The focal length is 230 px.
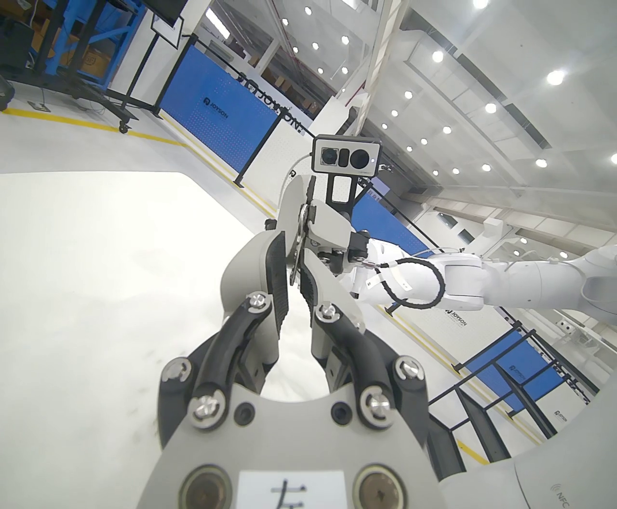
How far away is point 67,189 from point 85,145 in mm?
1853

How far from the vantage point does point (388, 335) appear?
2.93m

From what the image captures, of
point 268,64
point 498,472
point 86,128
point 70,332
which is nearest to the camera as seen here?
point 70,332

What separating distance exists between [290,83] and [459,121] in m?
4.30

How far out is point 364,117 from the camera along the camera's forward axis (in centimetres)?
596.0

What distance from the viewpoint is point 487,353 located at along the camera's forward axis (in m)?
3.67

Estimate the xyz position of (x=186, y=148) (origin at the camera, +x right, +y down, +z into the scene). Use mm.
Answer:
(-1478, -1388, 2955)

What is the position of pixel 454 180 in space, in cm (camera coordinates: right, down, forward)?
(416.4, -198.9, 605.4)

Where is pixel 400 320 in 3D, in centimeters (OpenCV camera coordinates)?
(165.4, 108.3, 376.5)

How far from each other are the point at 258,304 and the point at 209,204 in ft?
1.97

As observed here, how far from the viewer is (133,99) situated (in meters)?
2.70

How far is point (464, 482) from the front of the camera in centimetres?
32.4

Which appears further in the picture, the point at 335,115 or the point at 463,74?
the point at 335,115

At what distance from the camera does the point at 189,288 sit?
1.165 feet

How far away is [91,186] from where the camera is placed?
1.187ft

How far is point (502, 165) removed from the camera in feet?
14.58

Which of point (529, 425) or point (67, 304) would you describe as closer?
point (67, 304)

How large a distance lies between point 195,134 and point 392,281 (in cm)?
368.3

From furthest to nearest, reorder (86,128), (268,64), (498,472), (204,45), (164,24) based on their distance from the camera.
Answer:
(268,64), (204,45), (164,24), (86,128), (498,472)

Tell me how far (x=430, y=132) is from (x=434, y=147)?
45.6 cm

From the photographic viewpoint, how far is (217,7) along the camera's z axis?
5121mm

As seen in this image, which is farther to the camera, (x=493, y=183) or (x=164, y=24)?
(x=493, y=183)

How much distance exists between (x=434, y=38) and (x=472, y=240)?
421.0cm
